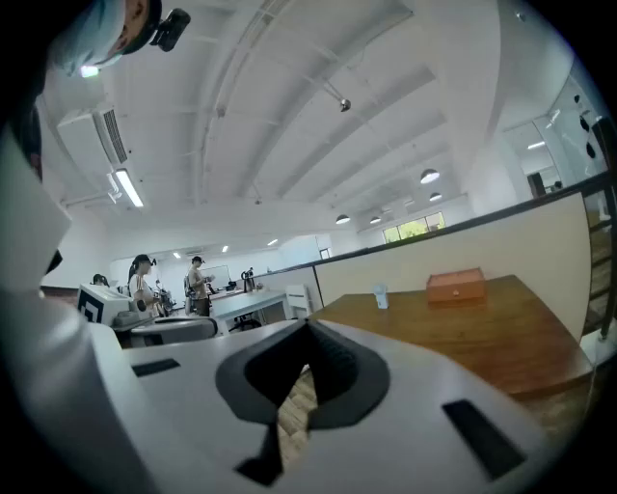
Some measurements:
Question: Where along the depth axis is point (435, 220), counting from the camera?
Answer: 439 centimeters

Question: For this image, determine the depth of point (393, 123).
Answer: 259 centimeters

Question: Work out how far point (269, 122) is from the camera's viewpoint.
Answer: 223 centimeters

